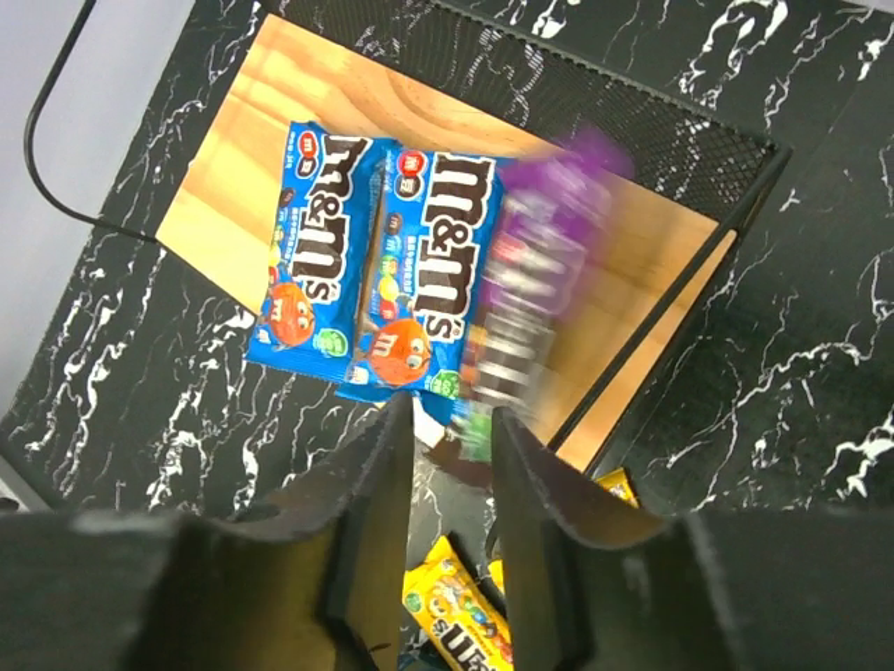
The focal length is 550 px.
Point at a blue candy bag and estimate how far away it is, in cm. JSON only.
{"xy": [302, 334], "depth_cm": 27.0}
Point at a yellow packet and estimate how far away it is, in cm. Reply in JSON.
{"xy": [442, 597], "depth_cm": 40.8}
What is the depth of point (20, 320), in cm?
63.8
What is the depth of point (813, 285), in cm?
35.3
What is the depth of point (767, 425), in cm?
35.8
